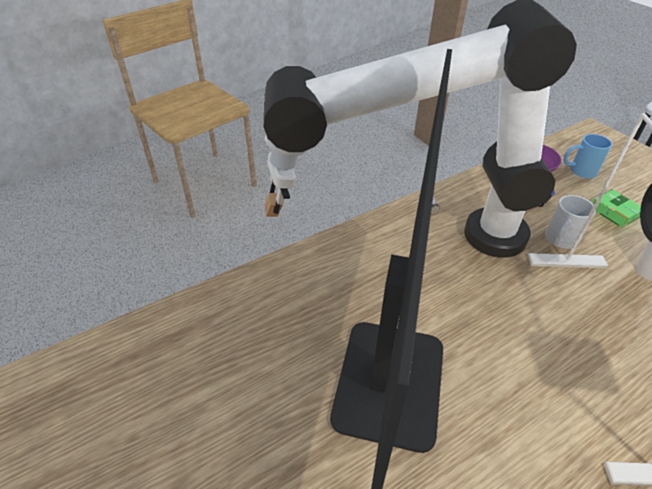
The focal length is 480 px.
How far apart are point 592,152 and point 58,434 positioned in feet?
4.242

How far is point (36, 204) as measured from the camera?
97.65 inches

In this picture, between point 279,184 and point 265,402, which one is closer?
point 265,402

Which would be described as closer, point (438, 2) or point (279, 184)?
point (279, 184)

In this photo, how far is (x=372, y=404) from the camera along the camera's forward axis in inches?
31.11

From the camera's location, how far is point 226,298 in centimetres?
95.9

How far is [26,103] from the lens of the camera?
2.449 metres

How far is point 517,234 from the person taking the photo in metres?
1.051

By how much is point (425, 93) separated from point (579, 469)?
63.3 centimetres

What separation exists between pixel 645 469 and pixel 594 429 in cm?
8.1

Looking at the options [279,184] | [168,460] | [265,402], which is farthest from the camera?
[279,184]

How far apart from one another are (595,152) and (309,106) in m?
0.822

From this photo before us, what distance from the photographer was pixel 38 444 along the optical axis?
74.8cm

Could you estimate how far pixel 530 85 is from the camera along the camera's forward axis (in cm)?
77.5

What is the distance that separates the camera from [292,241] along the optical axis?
2305mm

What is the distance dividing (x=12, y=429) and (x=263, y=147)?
7.538 ft

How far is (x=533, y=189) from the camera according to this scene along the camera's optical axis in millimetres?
929

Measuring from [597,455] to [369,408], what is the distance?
0.356 meters

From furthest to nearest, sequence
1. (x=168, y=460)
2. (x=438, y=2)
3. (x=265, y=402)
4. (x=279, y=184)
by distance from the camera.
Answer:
(x=438, y=2) → (x=279, y=184) → (x=265, y=402) → (x=168, y=460)

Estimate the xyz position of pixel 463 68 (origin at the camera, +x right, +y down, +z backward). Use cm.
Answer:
(21.9, -28.1, -76.8)

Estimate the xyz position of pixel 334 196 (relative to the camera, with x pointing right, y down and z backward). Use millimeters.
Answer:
(45, -252, -2552)

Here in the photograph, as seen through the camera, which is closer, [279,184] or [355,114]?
[355,114]

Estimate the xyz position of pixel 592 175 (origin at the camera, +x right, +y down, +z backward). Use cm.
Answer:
(69.4, -17.9, -125.3)
